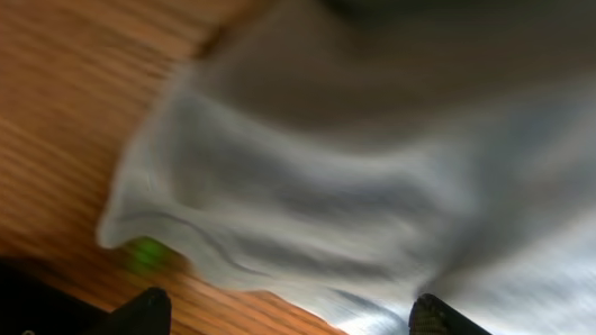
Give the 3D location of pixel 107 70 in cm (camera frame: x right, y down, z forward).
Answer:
(-4.8, -2.4, 9.1)

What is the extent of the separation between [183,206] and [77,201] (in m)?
0.04

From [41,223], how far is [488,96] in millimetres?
149

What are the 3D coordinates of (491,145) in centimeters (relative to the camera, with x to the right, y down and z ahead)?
(4.5, -0.5, 8.4)

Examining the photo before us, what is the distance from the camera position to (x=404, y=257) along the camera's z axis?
105 mm

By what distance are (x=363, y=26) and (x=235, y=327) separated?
12.8 cm

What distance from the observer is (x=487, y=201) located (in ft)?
0.30

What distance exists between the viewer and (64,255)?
0.14 m

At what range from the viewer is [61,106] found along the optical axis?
99 mm

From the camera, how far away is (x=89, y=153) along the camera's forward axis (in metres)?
0.11

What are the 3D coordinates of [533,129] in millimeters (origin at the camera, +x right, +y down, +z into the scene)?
(52, -8, 81)

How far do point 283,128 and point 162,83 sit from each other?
0.03m

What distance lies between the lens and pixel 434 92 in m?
0.08

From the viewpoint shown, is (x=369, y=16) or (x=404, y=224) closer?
(x=369, y=16)

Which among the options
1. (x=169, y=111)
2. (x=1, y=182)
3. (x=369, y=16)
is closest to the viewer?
(x=369, y=16)

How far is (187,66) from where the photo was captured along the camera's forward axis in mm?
87

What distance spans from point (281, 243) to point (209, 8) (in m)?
0.07

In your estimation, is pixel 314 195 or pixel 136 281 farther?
pixel 136 281

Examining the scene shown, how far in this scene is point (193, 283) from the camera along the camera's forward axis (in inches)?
5.39

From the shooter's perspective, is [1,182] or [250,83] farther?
[1,182]

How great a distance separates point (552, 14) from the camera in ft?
0.22

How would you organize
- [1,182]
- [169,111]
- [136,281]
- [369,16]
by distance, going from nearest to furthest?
1. [369,16]
2. [169,111]
3. [1,182]
4. [136,281]
